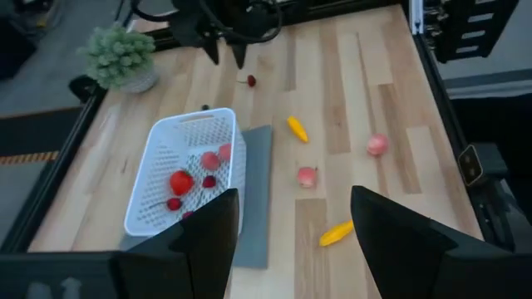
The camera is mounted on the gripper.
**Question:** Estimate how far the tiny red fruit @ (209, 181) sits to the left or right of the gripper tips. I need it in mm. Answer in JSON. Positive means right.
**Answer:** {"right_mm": -107}

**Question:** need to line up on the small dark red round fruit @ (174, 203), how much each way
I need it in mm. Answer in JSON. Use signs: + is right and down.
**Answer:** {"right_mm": -162, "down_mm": 171}

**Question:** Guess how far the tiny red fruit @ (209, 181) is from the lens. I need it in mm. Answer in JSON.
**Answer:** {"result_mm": 437}

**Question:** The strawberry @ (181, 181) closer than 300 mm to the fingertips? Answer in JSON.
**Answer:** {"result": false}

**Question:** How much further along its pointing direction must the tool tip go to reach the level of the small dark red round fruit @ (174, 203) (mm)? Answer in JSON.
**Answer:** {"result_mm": 281}

